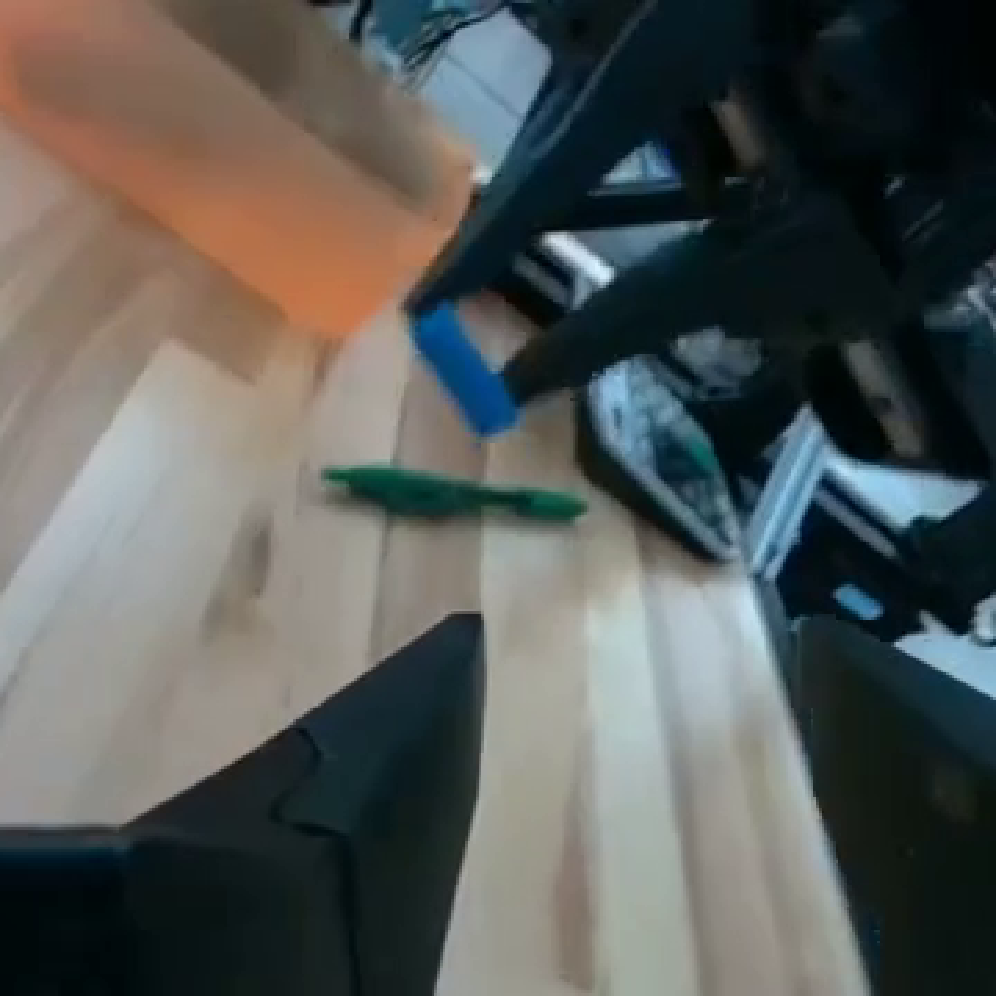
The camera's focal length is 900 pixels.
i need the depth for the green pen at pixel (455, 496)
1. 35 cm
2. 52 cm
1
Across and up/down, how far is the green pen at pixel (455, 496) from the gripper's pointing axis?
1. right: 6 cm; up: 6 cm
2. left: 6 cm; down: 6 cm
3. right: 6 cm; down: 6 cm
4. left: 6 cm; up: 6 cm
2
